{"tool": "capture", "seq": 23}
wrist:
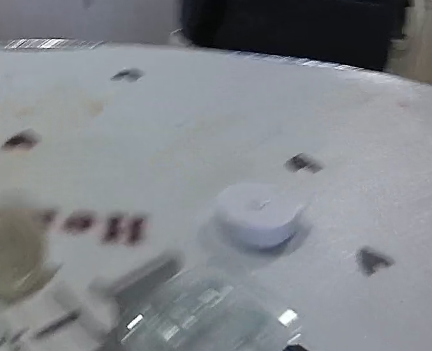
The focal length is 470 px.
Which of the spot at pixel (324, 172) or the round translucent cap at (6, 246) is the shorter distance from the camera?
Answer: The round translucent cap at (6, 246)
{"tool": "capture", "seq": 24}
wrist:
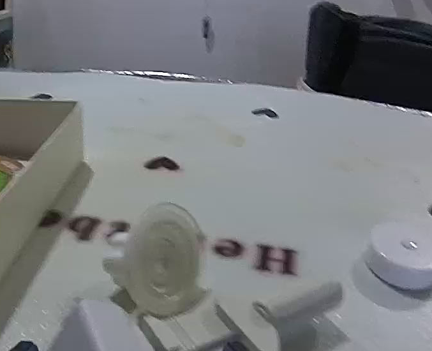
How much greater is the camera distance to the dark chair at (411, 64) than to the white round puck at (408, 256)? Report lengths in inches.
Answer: 16.6 inches
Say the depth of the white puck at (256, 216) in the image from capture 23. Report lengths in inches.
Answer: 11.6 inches
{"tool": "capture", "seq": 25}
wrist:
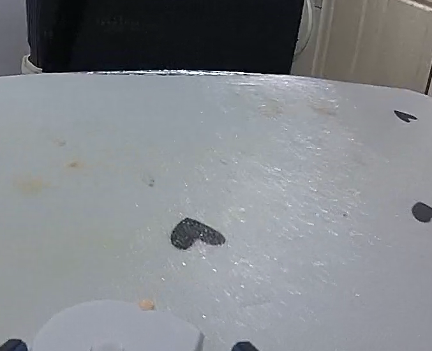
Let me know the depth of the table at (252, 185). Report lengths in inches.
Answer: 11.2 inches
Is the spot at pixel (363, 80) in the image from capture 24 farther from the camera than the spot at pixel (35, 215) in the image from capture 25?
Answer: Yep
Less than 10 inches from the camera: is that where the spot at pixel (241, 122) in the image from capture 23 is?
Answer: Nope
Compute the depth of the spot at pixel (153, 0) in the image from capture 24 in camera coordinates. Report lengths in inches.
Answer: 45.5 inches
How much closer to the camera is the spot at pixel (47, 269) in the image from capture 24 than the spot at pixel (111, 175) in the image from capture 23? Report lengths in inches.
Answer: 3.3 inches
